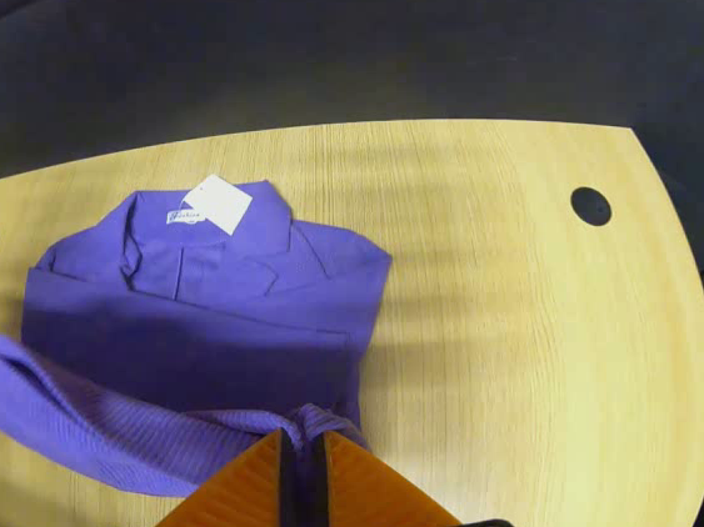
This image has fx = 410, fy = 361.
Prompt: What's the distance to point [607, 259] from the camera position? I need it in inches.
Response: About 15in.

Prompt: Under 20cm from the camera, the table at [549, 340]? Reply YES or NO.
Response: NO.

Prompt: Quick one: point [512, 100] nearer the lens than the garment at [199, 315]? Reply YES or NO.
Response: NO.

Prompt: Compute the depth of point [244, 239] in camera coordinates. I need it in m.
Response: About 0.39m.

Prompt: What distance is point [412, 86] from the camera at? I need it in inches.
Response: About 15in.

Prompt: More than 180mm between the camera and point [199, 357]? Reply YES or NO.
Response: YES.

